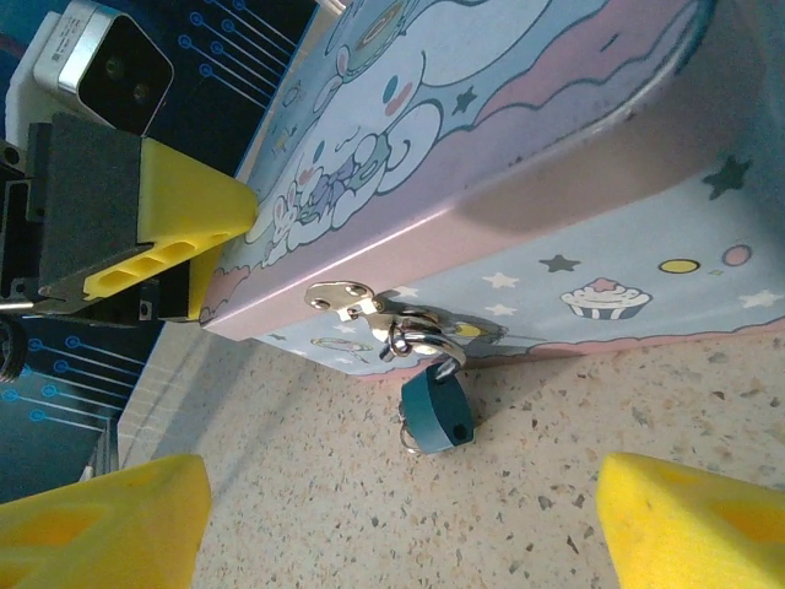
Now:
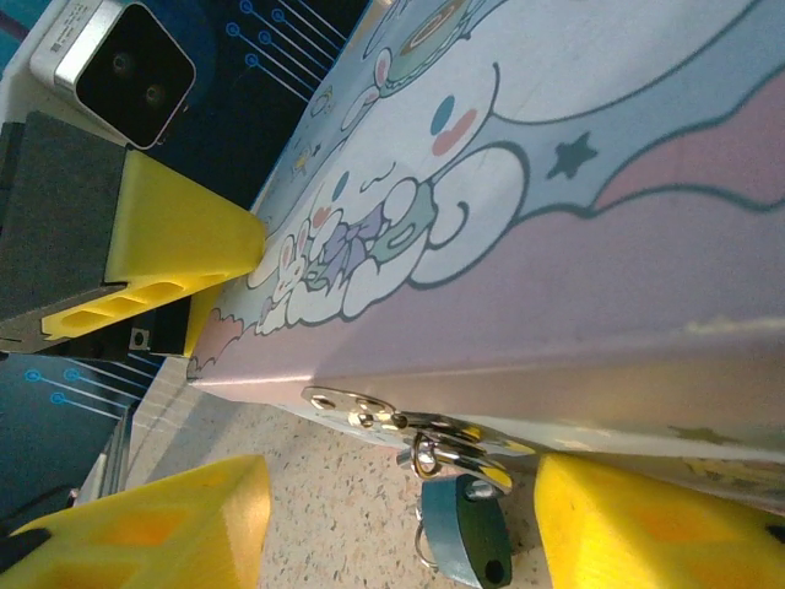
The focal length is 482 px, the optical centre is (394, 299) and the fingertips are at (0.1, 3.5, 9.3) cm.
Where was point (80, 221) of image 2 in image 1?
[109, 197]
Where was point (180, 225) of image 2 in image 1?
[192, 196]
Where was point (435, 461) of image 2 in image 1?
[407, 344]
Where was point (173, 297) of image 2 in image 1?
[185, 257]
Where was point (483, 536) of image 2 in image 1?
[450, 407]
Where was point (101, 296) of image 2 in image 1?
[133, 255]
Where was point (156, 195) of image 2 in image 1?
[170, 171]
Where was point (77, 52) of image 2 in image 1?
[76, 59]
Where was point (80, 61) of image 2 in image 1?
[80, 67]
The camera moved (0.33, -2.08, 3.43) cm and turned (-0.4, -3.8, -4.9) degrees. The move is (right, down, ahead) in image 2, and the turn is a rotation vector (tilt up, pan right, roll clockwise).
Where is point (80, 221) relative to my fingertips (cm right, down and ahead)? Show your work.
In image 1: (109, 197)
Lens distortion: small
Corrected for the turn = (109, 197) rotated by (0.4, 3.8, 4.9) degrees = (160, 175)
Shift in x = 160 - 80 = 80 px
Pixels from centre = 160 - 394 = -234 px
Depth = (focal length × move right - pixels from centre × move ahead) / shift = (482 × 0.33 - (-234) × 3.43) / 80 = (159.06 - (-802.62)) / 80 = 961.68 / 80 = 12.0 cm
Right of the camera = (x - centre x) × depth / focal length = (80 - 394) × 12.0 / 482 = -7.8 cm
Down from the camera = (y - centre y) × depth / focal length = (221 - 299) × 12.0 / 482 = -1.9 cm
Offset = (right, down, depth) - fingertips = (-7.8, -1.9, 12.0) - (0.1, 3.5, 9.3) = (-7.9, -5.4, 2.7) cm
Would the fingertips close on that exact spot? no
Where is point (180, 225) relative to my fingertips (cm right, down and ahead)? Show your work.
In image 1: (192, 196)
Lens distortion: small
Corrected for the turn = (192, 196) rotated by (0.4, 3.8, 4.9) degrees = (238, 180)
Shift in x = 238 - 180 = 58 px
Pixels from centre = 238 - 394 = -156 px
Depth = (focal length × move right - pixels from centre × move ahead) / shift = (482 × 0.33 - (-156) × 3.43) / 58 = (159.06 - (-535.08)) / 58 = 694.14 / 58 = 12.0 cm
Right of the camera = (x - centre x) × depth / focal length = (180 - 394) × 12.0 / 482 = -5.3 cm
Down from the camera = (y - centre y) × depth / focal length = (225 - 299) × 12.0 / 482 = -1.8 cm
Offset = (right, down, depth) - fingertips = (-5.3, -1.8, 12.0) - (0.1, 3.5, 9.3) = (-5.4, -5.3, 2.7) cm
Would the fingertips close on that exact spot? no
